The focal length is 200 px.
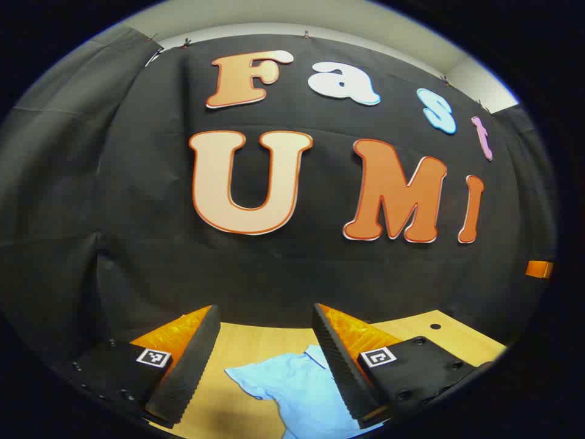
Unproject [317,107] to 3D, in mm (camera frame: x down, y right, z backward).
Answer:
(-374, 84, -484)

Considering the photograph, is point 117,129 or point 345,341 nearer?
point 345,341

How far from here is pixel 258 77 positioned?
0.46 metres

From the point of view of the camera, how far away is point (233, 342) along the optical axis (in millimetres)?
496

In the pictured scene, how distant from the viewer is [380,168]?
19.63 inches

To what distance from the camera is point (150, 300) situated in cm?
48.8

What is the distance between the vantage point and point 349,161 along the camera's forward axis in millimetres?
503

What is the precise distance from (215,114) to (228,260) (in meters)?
0.52

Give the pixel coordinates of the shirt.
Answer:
[297, 389]

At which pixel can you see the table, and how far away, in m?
[255,341], 0.524 m

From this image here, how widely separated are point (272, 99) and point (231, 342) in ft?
2.90

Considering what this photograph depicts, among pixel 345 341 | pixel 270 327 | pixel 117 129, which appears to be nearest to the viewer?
pixel 345 341

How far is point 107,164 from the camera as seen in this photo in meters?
0.38

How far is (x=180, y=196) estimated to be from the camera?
52.9 cm

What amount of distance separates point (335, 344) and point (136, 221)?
0.62 m

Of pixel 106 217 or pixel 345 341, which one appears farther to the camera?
pixel 106 217

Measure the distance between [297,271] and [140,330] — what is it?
63.0 centimetres

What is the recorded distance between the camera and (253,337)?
0.55m

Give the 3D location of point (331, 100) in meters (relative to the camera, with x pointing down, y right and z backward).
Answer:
(-0.406, 0.132, -0.478)
